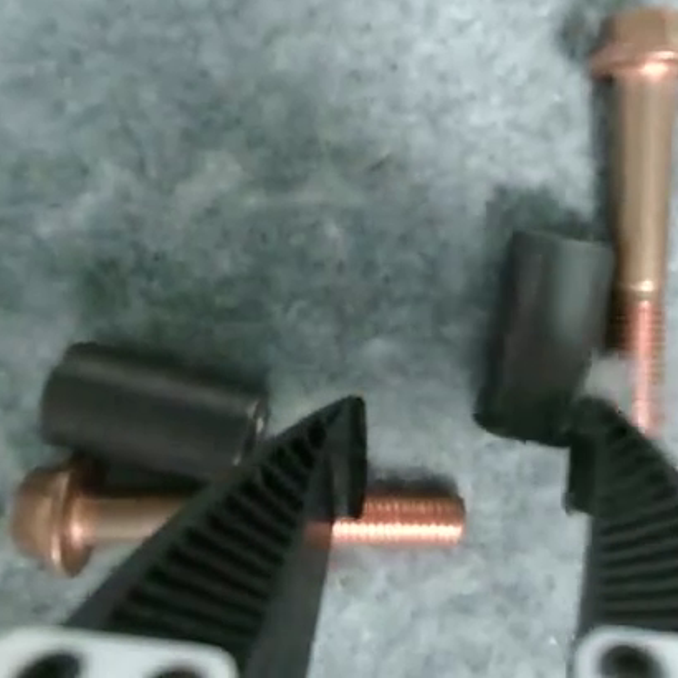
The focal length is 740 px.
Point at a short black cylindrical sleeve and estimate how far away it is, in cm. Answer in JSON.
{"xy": [548, 333], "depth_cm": 11.9}
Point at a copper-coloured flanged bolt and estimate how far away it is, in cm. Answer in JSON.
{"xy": [642, 166], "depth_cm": 12.3}
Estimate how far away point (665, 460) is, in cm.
10.5
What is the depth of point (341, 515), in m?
0.119
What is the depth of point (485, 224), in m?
0.132
